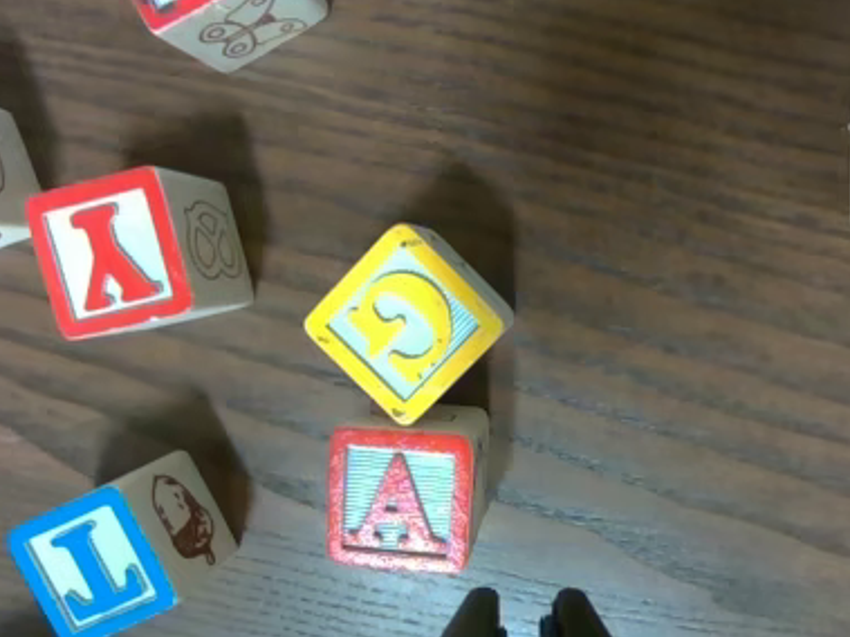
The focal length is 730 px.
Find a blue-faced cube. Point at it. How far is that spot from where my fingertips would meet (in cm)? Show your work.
Where the fingertips would meet: pixel (511, 631), depth ≈ 9.5 cm
Blue-faced cube: pixel (117, 552), depth ≈ 15.6 cm
Forward = object depth - fingertip depth = 15.6 - 9.5 = 6.1 cm
Right of the fingertips ≈ -8.6 cm
Down from the fingertips ≈ 0.5 cm
Distance = √(forward² + right² + down²) = √(6.1² + (-8.6)² + 0.5²) = 10.6 cm
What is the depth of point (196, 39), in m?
0.15
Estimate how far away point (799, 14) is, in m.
0.16
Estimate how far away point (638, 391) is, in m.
0.17
